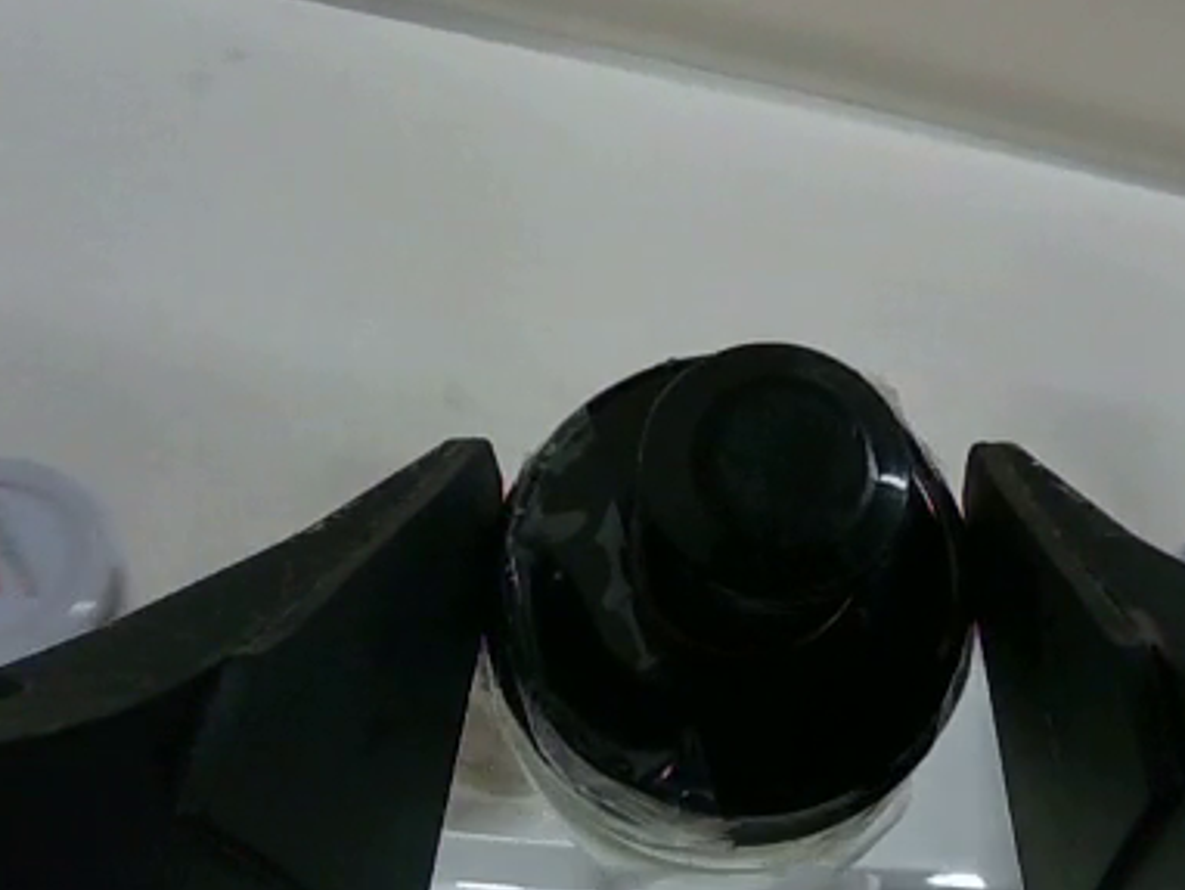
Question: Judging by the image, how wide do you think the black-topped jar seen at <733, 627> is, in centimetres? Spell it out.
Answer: five centimetres

